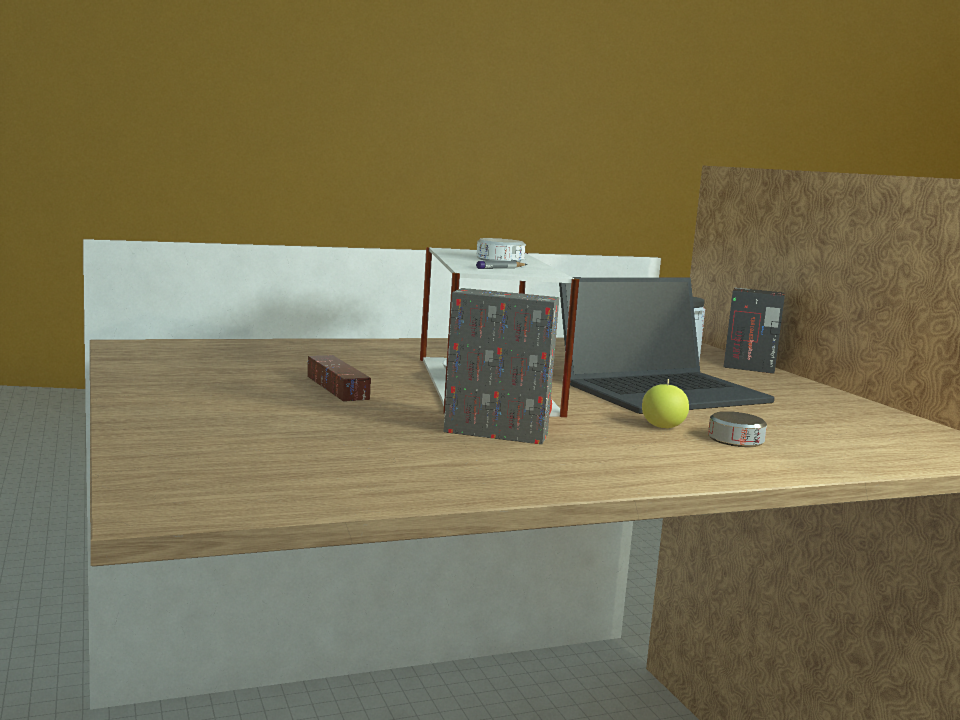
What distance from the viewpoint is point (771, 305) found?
2002 mm

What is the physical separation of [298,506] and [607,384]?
2.637 ft

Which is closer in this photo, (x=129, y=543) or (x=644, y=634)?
(x=129, y=543)

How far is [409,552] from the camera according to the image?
2.456 meters

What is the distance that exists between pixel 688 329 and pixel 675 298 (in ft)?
0.221

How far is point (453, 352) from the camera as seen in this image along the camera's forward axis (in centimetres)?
139.8

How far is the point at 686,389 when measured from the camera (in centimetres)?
176.1

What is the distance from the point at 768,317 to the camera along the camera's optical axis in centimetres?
200.8

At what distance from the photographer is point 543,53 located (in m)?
4.900

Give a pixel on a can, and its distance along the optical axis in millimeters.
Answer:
(737, 429), 1448 millimeters

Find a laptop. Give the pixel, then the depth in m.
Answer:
(642, 343), 1.868 m

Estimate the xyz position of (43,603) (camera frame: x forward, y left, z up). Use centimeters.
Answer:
(272.7, 122.6, -68.4)

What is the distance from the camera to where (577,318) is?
1.802 m

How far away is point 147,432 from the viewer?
132.5cm

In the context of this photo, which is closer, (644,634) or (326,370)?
(326,370)

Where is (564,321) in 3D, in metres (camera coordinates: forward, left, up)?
(1.790, -0.156, 0.071)

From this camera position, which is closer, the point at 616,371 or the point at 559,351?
the point at 616,371

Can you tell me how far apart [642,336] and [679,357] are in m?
0.097

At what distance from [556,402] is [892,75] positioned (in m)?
4.284
